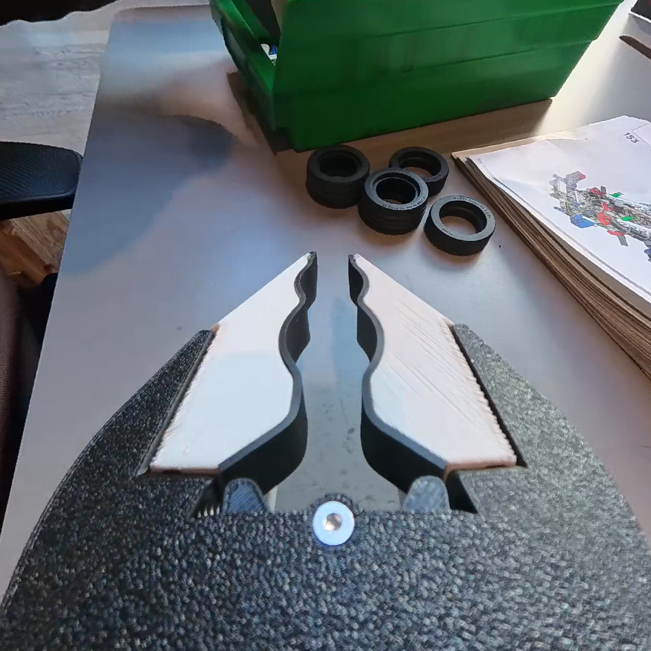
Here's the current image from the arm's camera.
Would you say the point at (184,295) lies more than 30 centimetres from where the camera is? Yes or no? No.
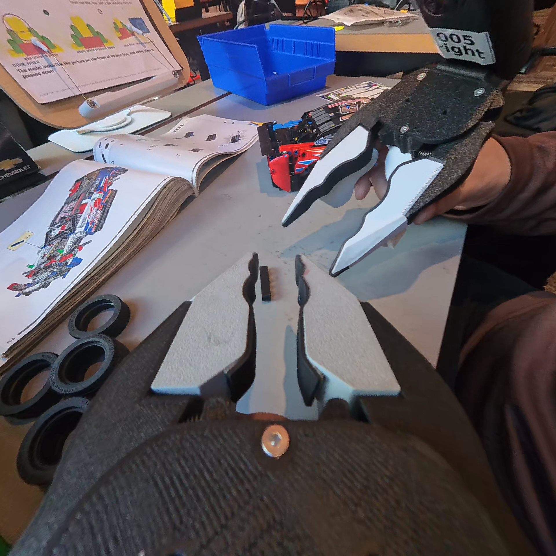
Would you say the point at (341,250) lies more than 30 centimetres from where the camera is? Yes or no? No.
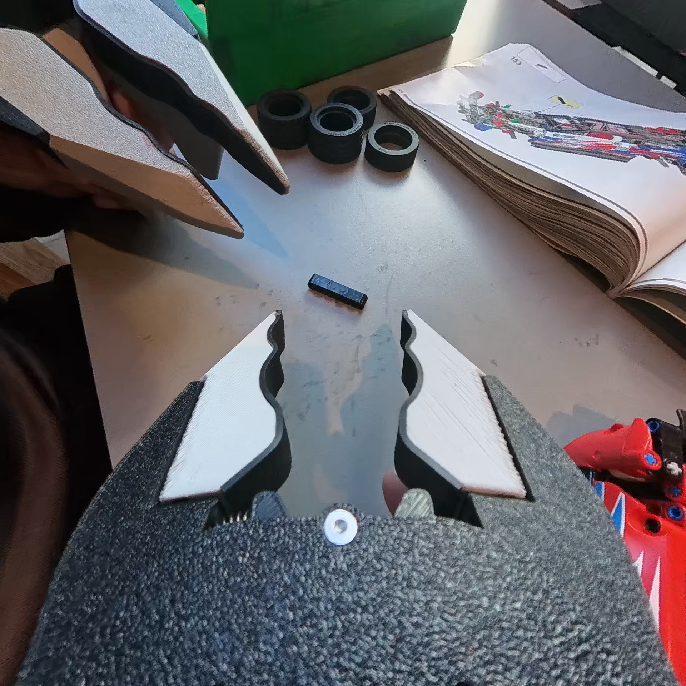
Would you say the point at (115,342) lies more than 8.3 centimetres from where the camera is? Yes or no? Yes.
